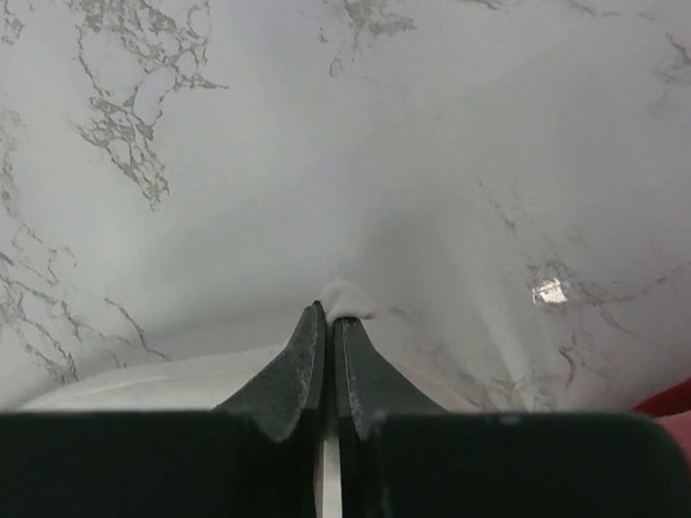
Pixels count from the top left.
Query: Pixel (570,47) is how far from the camera?
[a] 16 centimeters
[b] 5 centimeters
[c] 9 centimeters
Result: a
Query: Estimate the distance from the camera to pixel (161,400).
[a] 44 centimeters
[b] 21 centimeters
Result: b
Query: depth from camera for pixel (279,80)
[a] 37 centimeters
[b] 9 centimeters
[c] 18 centimeters
[d] 5 centimeters
Result: c
Query: depth from camera for pixel (316,398)
[a] 8 centimeters
[b] 4 centimeters
Result: a
